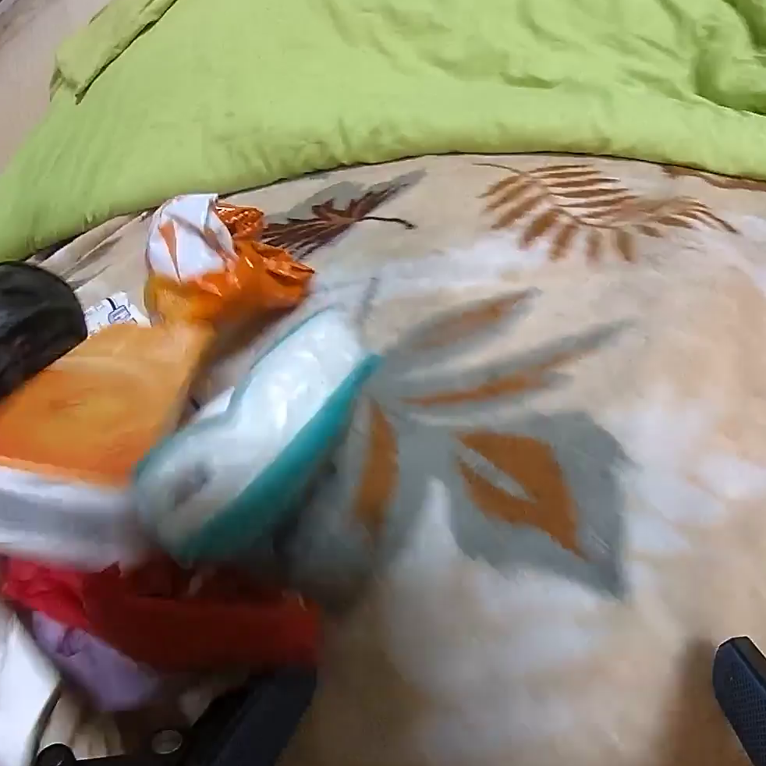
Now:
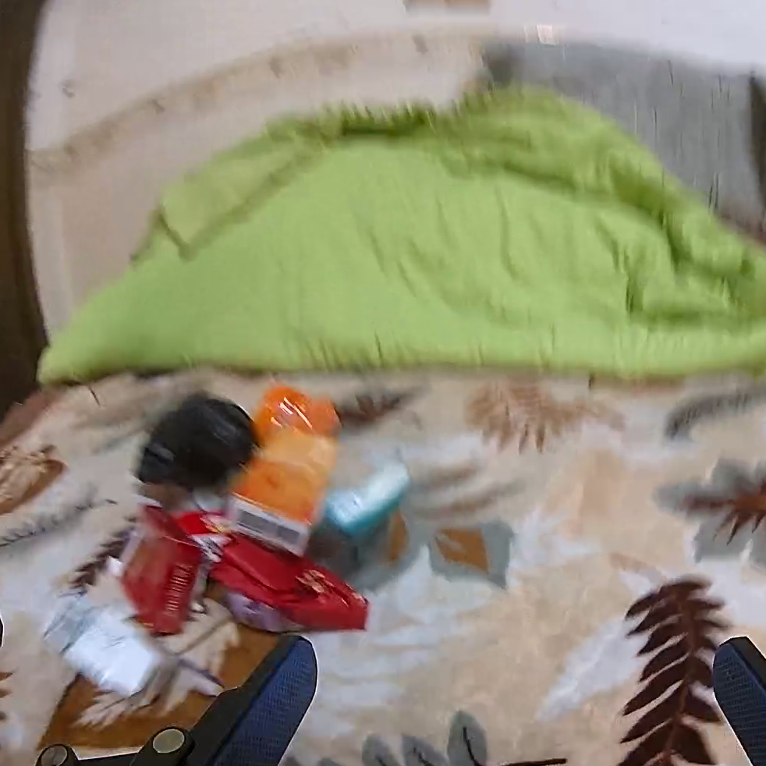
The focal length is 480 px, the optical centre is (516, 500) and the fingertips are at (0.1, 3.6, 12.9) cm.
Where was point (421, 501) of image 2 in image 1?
[420, 372]
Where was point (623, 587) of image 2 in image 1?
out of view
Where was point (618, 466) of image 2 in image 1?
[759, 302]
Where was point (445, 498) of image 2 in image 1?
[469, 361]
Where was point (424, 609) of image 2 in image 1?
[455, 661]
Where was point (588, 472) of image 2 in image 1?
[727, 308]
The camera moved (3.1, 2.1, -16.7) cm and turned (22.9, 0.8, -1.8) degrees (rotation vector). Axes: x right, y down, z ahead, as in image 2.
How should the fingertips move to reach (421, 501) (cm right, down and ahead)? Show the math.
Match in image 1: (420, 372)
Lens distortion: small
Corrected for the turn = (420, 372) rotated by (-22.9, -0.8, 1.8) degrees = (416, 564)
Disparity in y = 564 - 501 = 63 px
Pixels from centre = 564 - 500 = 64 px
Depth = (focal length * move down - pixels from centre * move ahead) / disparity = (480 * 2.1 - 64 * (-16.7)) / 63 = (1008 - (-1068.8)) / 63 = 2076.8 / 63 = 33.0 cm
Right of the camera = (x - centre x) * depth / focal length = (421 - 516) * 33.0 / 480 = -6.5 cm
Down from the camera = (y - centre y) * depth / focal length = (501 - 500) * 33.0 / 480 = 0.1 cm
Offset = (right, down, depth) - fingertips = (-6.5, 0.1, 33.0) - (0.1, 3.6, 12.9) = (-6.6, -3.5, 20.1) cm
If I closed now, would that point be between the fingertips? no
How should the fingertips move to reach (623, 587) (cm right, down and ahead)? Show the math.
Match in image 1: out of view, so can't triangulate
Estimated depth ~ 27.3 cm
Right of the camera ~ 6.3 cm
Down from the camera ~ 5.1 cm
Offset = (right, down, depth) - fingertips = (6.3, 5.1, 27.3) - (0.1, 3.6, 12.9) = (6.2, 1.5, 14.4) cm
If I closed now, would that point be between the fingertips? no
